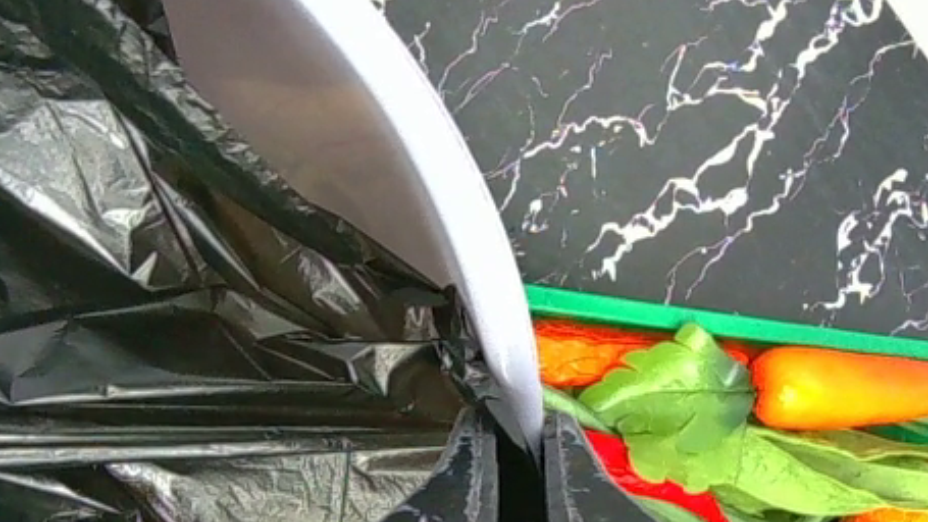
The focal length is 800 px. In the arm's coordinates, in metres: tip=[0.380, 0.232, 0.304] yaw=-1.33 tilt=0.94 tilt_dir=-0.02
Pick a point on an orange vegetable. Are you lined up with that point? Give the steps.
Orange vegetable: pixel (875, 388)
Spot straight below the gripper: (526, 432)
Error right in the image: about 0.277 m
Error up in the image: about -0.008 m (measured in the arm's xy plane; from this camera angle, the point appears above the landing spot)
Image right, in the arm's axes = (cos(yaw), sin(yaw)) = (cos(-1.33), sin(-1.33)) = (0.238, -0.971)
Image up, in the arm's axes = (-sin(yaw), cos(yaw)) = (0.971, 0.238)
Move = error right * image right + error up * image up = 0.277 * (0.238, -0.971) + (-0.008) * (0.971, 0.238) = (0.058, -0.271) m
Goal = tip + move = (0.380, 0.232) + (0.058, -0.271) = (0.438, -0.039) m
Distance to move = sqrt(0.058^2 + (-0.271)^2) = 0.277 m
Lined up (within 0.02 m)? 0.277 >= 0.02, so no
